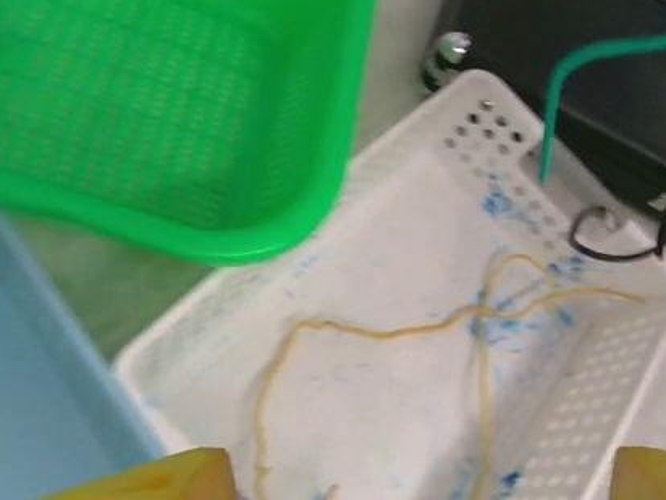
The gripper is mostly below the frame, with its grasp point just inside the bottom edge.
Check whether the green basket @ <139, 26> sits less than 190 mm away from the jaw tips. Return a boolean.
False
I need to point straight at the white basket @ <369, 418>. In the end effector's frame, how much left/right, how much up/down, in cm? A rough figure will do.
3 cm left, 19 cm down.
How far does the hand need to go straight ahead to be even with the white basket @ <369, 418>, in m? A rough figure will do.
0.22 m.
